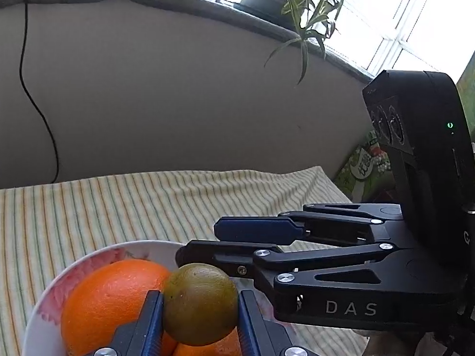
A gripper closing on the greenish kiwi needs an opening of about 2.9cm.
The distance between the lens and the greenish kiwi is 10.8cm.
